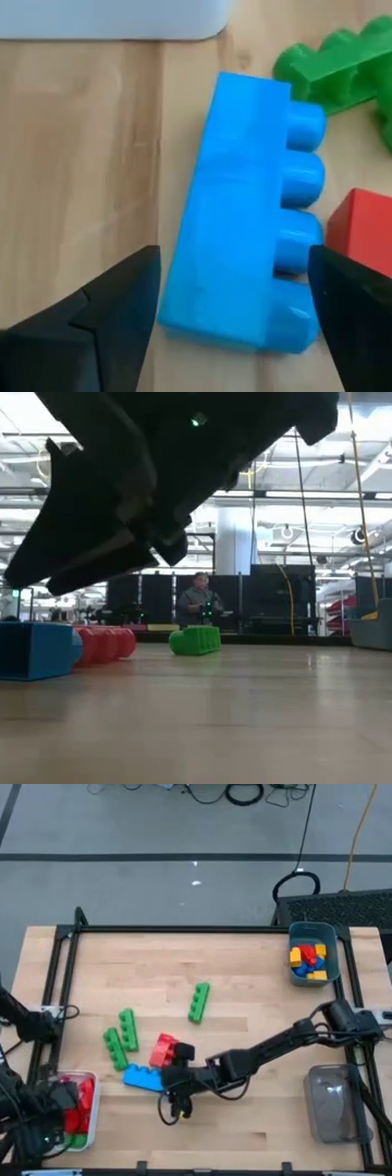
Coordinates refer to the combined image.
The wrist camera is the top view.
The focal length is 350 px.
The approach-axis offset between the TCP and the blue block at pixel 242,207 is 3.6 centimetres.
